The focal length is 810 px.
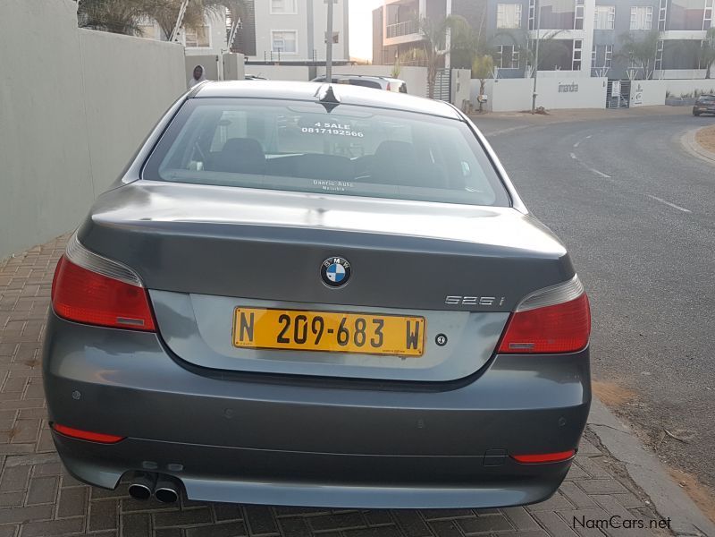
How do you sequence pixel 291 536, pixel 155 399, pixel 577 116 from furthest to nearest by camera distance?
pixel 577 116, pixel 291 536, pixel 155 399

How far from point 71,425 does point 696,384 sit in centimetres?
394

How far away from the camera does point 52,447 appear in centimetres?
354

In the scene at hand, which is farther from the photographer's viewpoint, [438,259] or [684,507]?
[684,507]

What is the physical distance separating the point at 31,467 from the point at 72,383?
45.0 inches

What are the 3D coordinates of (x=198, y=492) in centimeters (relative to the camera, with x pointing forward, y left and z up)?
(246, 48, -68)

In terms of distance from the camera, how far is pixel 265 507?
3.14 meters

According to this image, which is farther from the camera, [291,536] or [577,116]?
[577,116]

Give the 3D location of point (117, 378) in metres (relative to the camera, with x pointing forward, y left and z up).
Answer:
(2.41, 0.72, -0.33)

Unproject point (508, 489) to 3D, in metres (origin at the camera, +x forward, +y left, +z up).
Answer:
(2.59, -0.49, -0.71)

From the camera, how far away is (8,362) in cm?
461

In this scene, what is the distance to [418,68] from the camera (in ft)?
168

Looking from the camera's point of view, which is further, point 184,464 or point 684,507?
point 684,507

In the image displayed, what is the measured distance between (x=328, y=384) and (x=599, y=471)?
1.80 m

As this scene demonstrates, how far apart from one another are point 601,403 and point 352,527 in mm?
2145

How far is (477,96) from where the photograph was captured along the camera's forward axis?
179ft

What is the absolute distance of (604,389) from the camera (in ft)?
16.2

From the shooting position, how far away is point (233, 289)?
7.82 ft

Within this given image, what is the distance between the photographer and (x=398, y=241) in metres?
2.46

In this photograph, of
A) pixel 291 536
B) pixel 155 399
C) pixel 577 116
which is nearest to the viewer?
pixel 155 399

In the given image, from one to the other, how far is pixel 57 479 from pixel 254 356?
1370 mm

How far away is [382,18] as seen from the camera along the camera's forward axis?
7350 cm

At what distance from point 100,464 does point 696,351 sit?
14.6 feet
